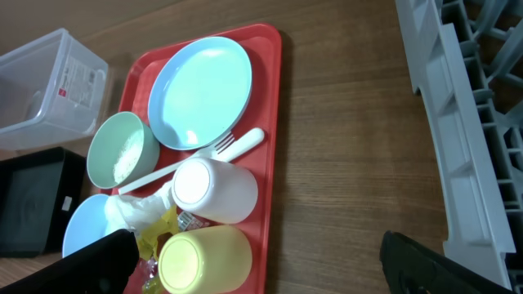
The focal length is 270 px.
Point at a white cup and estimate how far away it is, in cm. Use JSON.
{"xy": [213, 187], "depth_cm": 25.7}
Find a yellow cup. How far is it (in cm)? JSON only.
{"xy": [206, 256], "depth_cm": 24.3}
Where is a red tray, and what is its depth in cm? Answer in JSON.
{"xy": [257, 37], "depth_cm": 40.2}
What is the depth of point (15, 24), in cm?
62.3
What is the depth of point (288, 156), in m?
0.329
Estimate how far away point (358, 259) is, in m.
0.265
